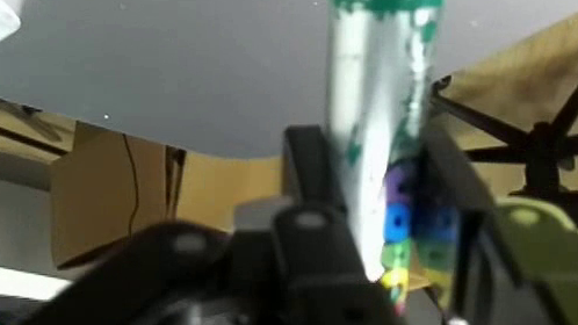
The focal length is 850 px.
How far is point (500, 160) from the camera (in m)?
2.454
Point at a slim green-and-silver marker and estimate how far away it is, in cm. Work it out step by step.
Pixel: (382, 74)
Edges: (326, 107), (425, 112)
Span in pixels = sqrt((425 - 326)^2 + (112 - 107)^2) = 99 px
Actual span ≈ 1.7 cm
Distance = focal length * actual span / span in pixels = 850 * 1.7 / 99 = 14.6 cm
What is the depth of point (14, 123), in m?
2.465
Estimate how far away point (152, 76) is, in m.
0.574
